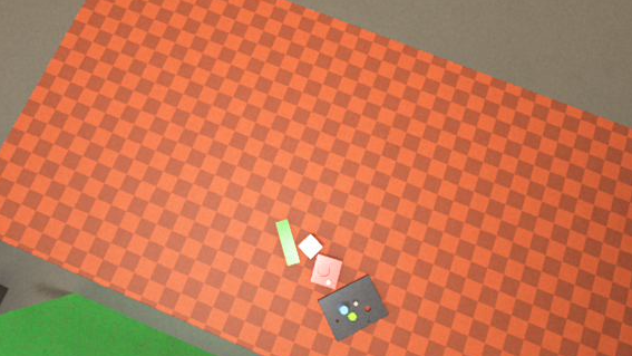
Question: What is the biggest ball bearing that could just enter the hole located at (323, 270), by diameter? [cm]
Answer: 2.8 cm

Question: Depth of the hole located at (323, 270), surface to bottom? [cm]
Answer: 1.0 cm

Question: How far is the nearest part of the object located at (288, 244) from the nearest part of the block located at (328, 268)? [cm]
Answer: 3.2 cm

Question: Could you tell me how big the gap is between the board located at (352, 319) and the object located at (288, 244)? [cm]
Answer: 9.0 cm

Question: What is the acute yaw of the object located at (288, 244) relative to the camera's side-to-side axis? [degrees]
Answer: 73°

